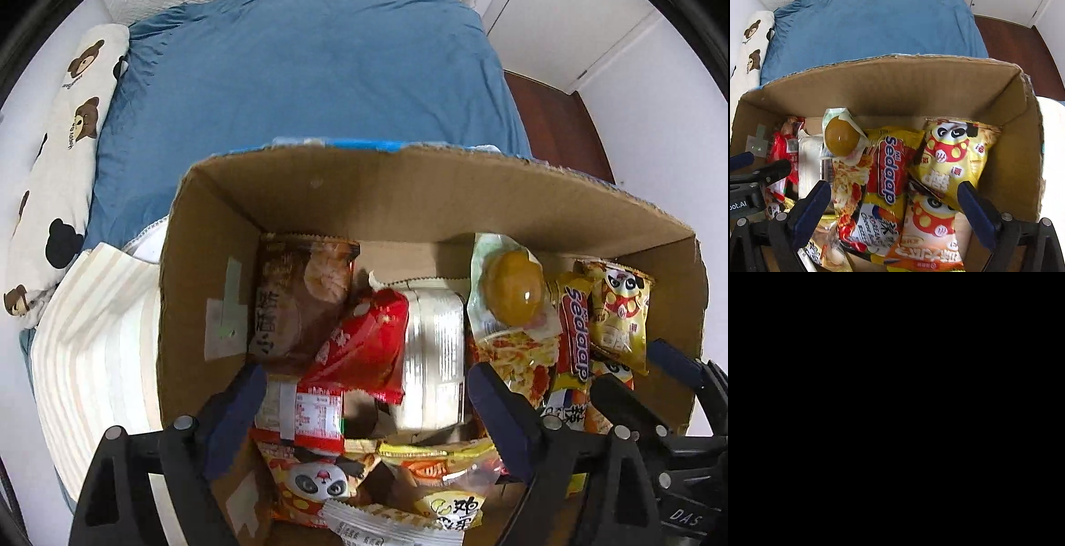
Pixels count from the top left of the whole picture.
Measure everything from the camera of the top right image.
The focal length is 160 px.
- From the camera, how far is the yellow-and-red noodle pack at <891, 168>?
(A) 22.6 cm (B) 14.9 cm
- B
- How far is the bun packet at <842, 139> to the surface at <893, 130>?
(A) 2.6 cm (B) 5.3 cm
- B
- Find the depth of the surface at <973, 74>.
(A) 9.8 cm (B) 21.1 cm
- A
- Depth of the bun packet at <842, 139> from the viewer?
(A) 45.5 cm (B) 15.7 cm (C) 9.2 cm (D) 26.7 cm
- B
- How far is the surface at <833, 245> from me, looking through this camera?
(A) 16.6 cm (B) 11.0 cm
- A
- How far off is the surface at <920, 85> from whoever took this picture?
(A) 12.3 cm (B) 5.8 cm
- A
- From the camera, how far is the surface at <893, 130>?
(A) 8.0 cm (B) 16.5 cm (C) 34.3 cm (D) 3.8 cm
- B
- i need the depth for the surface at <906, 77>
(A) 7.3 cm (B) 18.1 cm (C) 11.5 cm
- C
